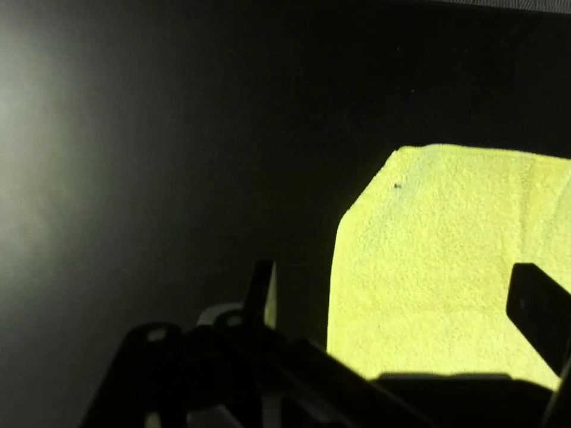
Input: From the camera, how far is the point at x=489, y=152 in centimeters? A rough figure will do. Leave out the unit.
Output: 37
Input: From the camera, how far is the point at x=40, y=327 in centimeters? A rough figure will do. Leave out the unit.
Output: 42
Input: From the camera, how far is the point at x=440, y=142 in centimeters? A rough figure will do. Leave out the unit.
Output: 37
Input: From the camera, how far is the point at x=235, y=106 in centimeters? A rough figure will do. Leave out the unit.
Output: 36
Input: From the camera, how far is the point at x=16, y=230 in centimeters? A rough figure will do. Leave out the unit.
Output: 39
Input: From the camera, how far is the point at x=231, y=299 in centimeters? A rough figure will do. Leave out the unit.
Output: 42
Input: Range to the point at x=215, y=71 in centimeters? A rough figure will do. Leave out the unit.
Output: 35
